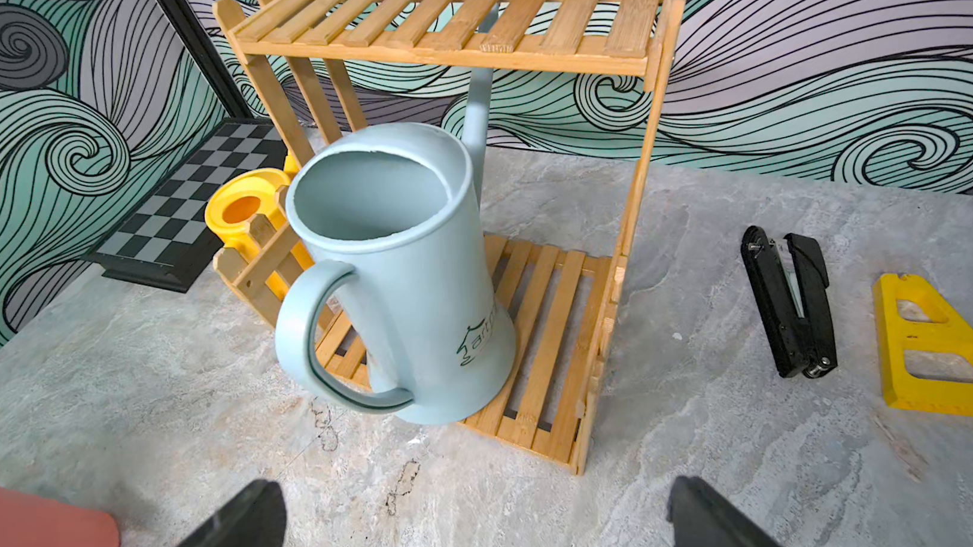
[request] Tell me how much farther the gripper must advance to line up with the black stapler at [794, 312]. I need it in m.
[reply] About 0.255 m.
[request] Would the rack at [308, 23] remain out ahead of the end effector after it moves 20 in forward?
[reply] No.
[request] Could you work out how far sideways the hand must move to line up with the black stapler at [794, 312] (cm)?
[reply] It's 29.7 cm to the right.
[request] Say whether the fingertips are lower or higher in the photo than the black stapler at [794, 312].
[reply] In the photo, the fingertips appear lower than the black stapler at [794, 312].
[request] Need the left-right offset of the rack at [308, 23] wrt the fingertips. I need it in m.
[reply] Close to 0.115 m to the left.
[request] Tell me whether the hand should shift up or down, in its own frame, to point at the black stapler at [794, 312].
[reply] You'd move down.
